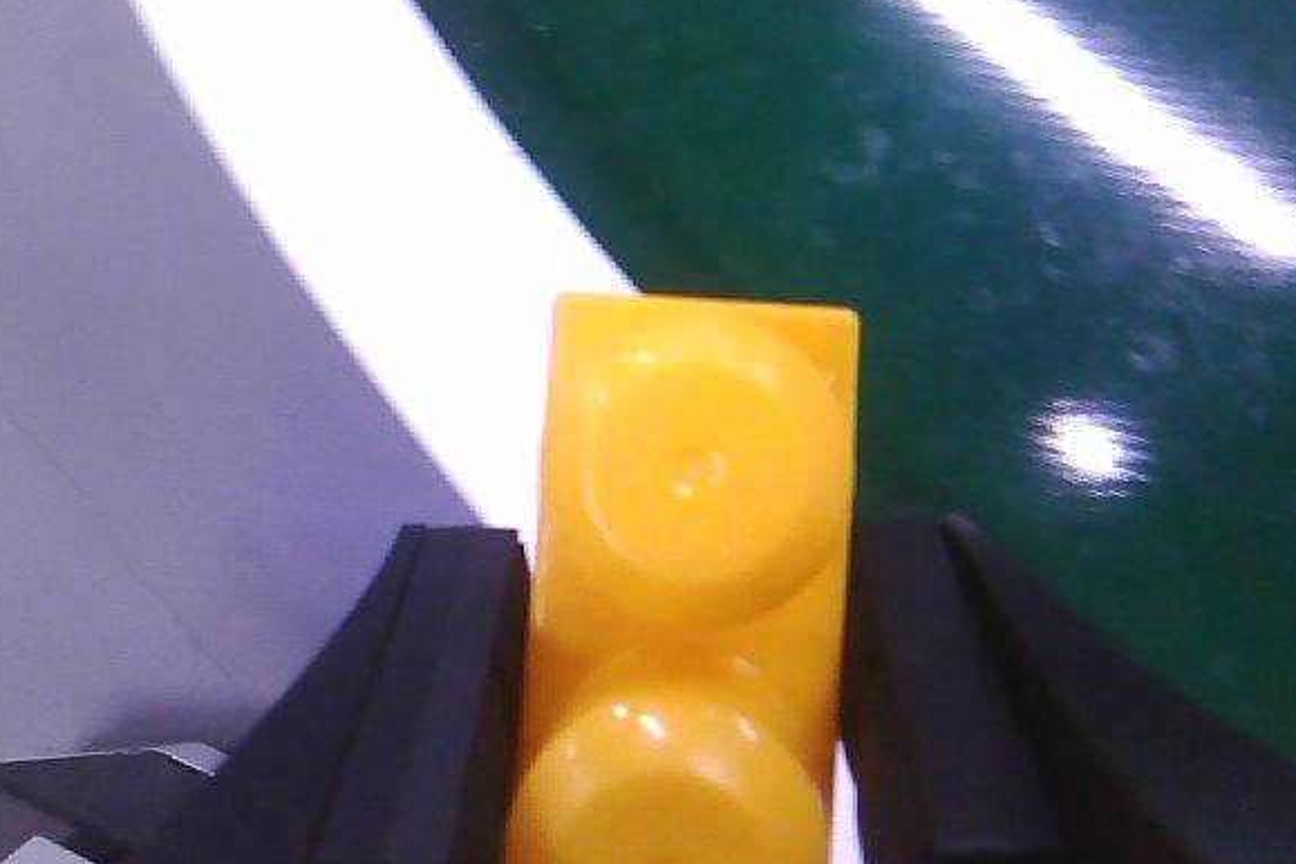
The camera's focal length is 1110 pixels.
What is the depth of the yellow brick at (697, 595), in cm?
10.3
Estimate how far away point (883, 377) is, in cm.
30.0
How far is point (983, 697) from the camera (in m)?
0.086
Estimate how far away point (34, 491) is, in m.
1.190
